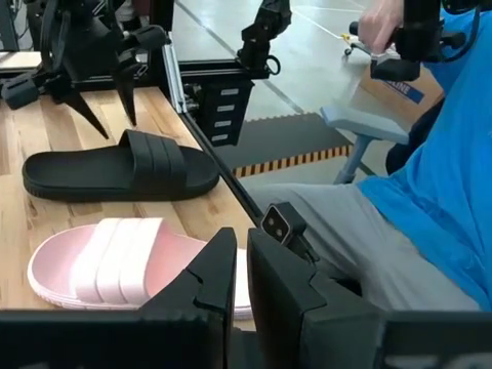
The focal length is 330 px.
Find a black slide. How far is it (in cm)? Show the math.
Position in the image: (147, 169)
Edge pixels: (22, 167), (214, 164)
Size in pixels = sqrt((214 - 22)**2 + (167 - 164)**2) = 192 px
Physical size ~ 25.3 cm
Depth = focal length * physical size / size in pixels = 330 * 25.3 / 192 = 43.5 cm
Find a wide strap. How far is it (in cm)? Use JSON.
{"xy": [135, 262], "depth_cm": 30.9}
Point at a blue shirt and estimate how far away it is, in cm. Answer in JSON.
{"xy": [461, 199], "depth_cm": 58.1}
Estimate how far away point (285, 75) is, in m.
2.658
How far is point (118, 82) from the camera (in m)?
0.374
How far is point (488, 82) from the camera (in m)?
0.543
